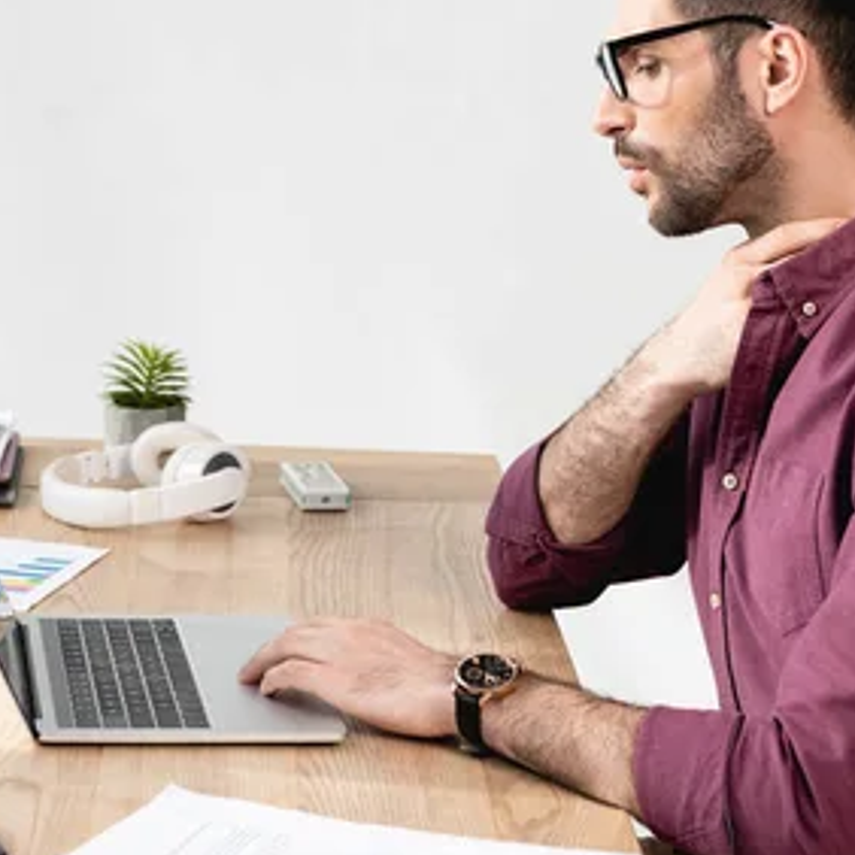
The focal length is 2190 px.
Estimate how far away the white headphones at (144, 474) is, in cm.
211.9
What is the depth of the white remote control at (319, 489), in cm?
223.6
